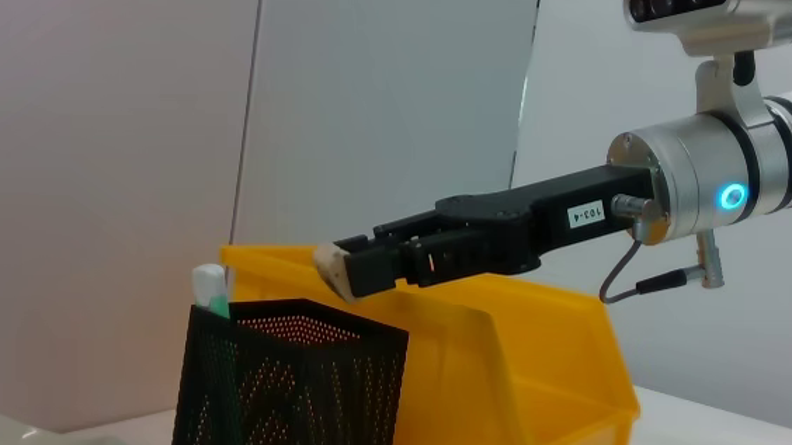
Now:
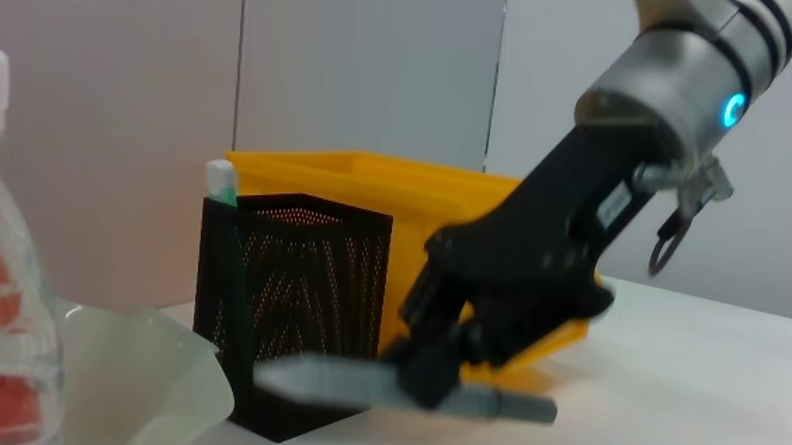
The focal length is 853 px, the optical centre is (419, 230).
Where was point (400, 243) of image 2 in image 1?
[414, 365]
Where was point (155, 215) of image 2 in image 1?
[140, 314]
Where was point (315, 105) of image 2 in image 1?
[322, 196]
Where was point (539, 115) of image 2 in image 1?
hidden
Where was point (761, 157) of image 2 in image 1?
out of view
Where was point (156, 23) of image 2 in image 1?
[155, 105]
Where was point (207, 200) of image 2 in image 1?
[194, 308]
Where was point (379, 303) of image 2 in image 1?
[391, 434]
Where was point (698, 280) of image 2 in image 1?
[727, 394]
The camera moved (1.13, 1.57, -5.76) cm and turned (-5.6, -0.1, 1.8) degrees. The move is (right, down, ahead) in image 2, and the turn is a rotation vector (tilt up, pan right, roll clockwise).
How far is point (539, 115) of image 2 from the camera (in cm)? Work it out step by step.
Match in image 1: hidden, so can't triangulate
Estimated depth ≈ 97.1 cm
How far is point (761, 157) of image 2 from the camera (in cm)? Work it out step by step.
Match in image 1: out of view, so can't triangulate
Estimated depth ≈ 90.7 cm
